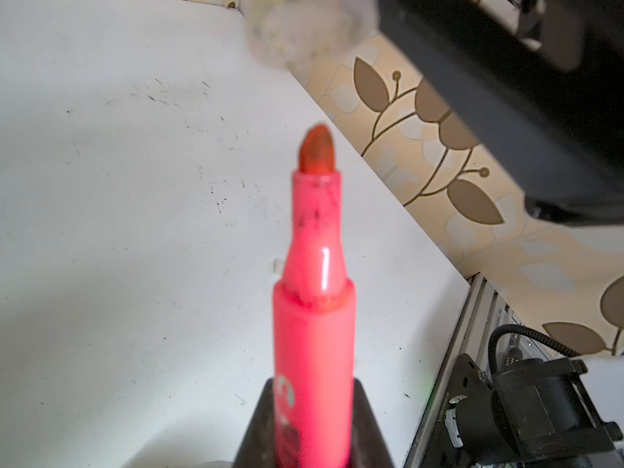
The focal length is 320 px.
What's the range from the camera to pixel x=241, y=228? Around 37.2 centimeters
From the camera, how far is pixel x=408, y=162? Around 63.6 centimeters
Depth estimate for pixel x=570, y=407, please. Around 28.2 centimeters
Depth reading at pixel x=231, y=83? Around 51.0 centimeters
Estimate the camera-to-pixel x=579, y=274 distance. Around 54.0 centimeters
